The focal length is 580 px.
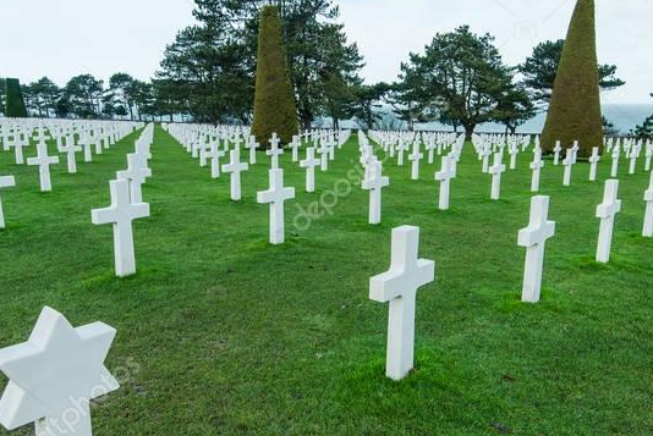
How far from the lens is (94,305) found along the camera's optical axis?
4.60 m

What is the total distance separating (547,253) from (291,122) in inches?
684

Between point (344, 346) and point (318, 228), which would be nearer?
point (344, 346)

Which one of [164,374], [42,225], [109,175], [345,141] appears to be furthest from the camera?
[345,141]

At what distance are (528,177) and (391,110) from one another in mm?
27009

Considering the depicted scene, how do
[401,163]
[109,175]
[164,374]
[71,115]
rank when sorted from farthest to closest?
[71,115] > [401,163] > [109,175] > [164,374]

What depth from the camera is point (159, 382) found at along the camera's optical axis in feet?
10.9

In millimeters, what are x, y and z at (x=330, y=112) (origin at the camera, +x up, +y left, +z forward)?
(6653, -231, 36949)

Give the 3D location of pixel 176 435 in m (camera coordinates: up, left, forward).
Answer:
(-1.06, 0.73, 2.80)

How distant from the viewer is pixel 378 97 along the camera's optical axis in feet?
136

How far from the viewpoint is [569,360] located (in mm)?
3809

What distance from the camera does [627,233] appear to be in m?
8.04

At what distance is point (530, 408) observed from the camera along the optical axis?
10.4 feet

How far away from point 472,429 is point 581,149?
21146 millimetres

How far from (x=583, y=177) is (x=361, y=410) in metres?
14.4

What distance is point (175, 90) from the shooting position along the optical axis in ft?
129

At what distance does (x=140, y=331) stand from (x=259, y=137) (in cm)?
1947

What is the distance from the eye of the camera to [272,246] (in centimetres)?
670

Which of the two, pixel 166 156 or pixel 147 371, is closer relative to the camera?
pixel 147 371

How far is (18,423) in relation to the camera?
5.54ft

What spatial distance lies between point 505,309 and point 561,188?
9027 millimetres

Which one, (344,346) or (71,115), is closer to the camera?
(344,346)

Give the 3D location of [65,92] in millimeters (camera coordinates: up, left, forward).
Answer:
(12583, 26120, 57334)
